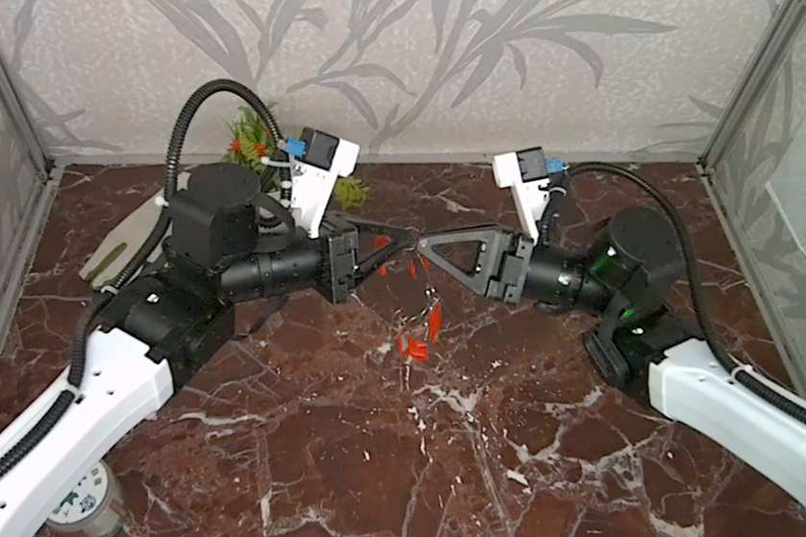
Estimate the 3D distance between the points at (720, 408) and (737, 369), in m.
0.033
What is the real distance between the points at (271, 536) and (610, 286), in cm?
50.1
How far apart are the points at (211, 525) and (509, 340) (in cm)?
47.2
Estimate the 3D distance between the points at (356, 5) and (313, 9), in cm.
6.5
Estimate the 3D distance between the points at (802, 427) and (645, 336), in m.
0.148
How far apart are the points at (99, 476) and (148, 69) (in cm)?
64.0
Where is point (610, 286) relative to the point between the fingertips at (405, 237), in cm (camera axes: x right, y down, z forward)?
17.9, 4.3, -4.7
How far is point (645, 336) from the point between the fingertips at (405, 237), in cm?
23.3
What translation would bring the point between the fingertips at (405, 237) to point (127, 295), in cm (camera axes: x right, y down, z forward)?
-22.7, 4.2, -12.7
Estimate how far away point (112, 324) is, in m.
0.529
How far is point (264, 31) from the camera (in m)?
1.092
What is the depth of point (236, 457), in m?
0.898
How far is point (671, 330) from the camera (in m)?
0.627
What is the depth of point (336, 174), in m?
0.619
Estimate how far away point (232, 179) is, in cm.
56.0
